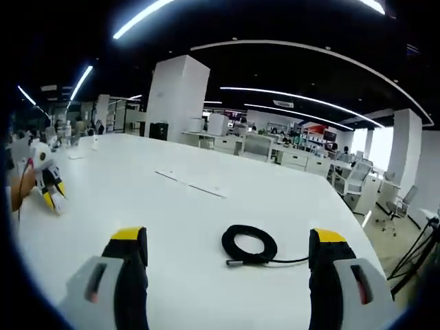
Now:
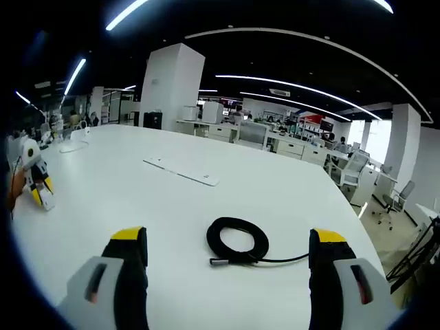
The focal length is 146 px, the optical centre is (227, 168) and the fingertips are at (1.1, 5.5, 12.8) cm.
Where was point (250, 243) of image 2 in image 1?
[261, 246]
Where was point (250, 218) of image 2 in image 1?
[259, 225]
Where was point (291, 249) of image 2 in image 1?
[298, 251]
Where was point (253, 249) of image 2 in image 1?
[263, 251]
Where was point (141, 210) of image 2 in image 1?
[152, 216]
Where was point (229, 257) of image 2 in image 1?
[243, 259]
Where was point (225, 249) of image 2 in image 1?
[240, 251]
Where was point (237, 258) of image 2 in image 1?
[250, 260]
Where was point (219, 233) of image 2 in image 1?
[233, 238]
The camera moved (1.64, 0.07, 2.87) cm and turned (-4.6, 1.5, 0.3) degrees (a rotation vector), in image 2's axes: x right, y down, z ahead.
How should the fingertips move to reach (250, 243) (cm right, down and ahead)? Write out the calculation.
In image 1: (261, 246)
Lens distortion: too large to triangulate
Estimated depth ≈ 21.0 cm
Right of the camera ≈ 3.7 cm
Down from the camera ≈ 12.1 cm
From the fingertips = (right, down, depth) - fingertips = (3.7, 12.1, 21.0) - (1.1, 5.5, 12.8) = (2.6, 6.6, 8.2) cm
Between the fingers? no
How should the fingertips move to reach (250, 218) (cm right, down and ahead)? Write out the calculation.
In image 1: (259, 225)
Lens distortion: small
Corrected for the turn = (259, 225) rotated by (4.6, -1.5, -0.3) degrees = (254, 211)
Parallax in y = 211 - 218 = -7 px, too small to triangulate
Estimated depth ≈ 27.1 cm
Right of the camera ≈ 4.4 cm
Down from the camera ≈ 10.0 cm
From the fingertips = (right, down, depth) - fingertips = (4.4, 10.0, 27.1) - (1.1, 5.5, 12.8) = (3.3, 4.5, 14.3) cm
Between the fingers? no
